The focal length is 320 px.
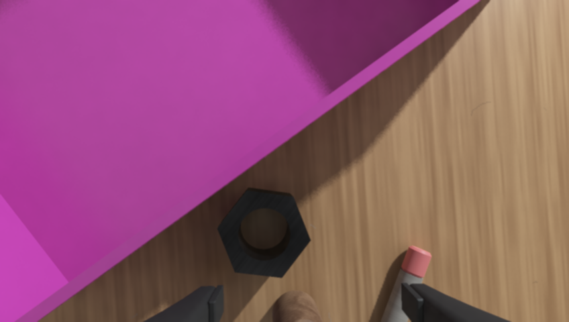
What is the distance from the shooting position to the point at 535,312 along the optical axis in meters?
0.153

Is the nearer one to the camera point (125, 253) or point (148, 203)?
point (125, 253)

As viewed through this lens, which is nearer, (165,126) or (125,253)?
(125,253)

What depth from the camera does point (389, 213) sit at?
0.485ft

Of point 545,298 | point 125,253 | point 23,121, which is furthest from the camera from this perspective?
point 545,298

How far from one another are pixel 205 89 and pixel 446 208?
12.1cm

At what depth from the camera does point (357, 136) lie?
147 mm

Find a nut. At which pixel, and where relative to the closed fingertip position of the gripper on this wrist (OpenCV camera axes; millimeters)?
[271, 256], offset (-16, -15, 3)

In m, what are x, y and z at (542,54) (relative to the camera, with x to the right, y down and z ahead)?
(0.123, -0.051, 0.154)

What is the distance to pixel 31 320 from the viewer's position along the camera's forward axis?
0.085 metres

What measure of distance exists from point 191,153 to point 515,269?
15.8 centimetres

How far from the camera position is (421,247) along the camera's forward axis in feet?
0.488

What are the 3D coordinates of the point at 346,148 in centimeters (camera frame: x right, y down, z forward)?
(2.8, -0.6, 14.6)

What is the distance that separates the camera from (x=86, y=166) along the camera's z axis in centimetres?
13.5

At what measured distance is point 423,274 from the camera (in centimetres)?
13.9

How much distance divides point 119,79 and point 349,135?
0.334ft

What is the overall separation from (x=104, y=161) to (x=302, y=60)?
9.5 cm

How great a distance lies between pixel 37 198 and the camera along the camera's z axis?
0.133 metres
